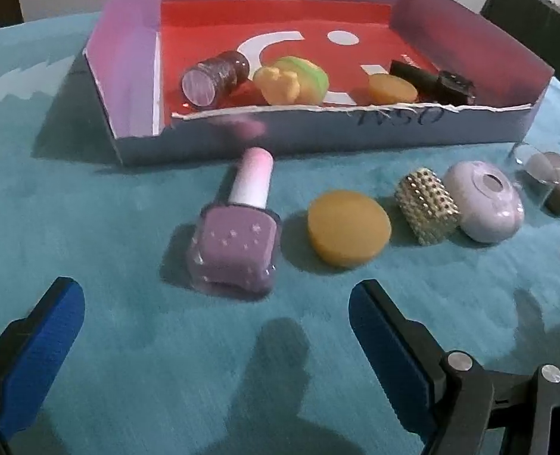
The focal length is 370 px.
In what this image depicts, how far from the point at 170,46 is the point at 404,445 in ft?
1.074

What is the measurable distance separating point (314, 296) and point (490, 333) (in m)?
0.089

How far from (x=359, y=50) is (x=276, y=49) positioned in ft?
0.279

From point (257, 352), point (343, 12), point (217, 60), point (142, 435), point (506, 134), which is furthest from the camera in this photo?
point (343, 12)

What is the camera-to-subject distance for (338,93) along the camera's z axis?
0.261 meters

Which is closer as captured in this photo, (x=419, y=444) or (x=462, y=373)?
(x=462, y=373)

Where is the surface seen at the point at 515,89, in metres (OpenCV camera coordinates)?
(0.209, -0.108, 0.254)

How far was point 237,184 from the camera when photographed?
0.169 m

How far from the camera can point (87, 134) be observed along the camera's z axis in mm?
201

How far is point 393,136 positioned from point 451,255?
79 mm

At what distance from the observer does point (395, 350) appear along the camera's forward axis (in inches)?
3.44

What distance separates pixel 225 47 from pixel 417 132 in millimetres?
184

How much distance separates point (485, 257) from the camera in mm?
177

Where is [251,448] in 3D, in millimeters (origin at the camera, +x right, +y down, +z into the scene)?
(-6, 77, 111)

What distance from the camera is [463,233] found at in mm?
186

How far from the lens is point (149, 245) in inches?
6.21

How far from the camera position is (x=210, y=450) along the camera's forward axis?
4.26 inches

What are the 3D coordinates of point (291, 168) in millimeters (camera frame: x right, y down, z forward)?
(7, -32, 201)

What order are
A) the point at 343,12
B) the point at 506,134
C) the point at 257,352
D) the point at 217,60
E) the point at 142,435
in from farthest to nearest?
the point at 343,12 > the point at 506,134 > the point at 217,60 > the point at 257,352 > the point at 142,435

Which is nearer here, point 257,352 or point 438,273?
point 257,352

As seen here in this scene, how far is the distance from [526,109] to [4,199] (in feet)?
1.126

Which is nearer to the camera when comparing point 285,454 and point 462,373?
point 462,373

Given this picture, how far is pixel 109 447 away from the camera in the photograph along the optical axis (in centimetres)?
10.1
